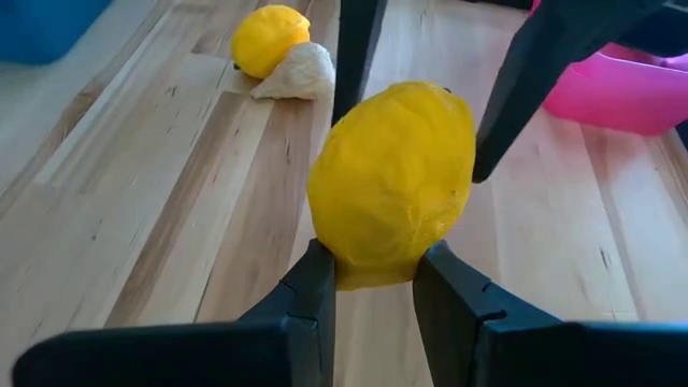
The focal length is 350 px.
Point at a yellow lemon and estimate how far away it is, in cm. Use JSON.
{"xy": [392, 167], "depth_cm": 8.8}
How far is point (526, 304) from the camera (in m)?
0.065
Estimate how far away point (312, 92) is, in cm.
27.4
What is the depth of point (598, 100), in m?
0.287
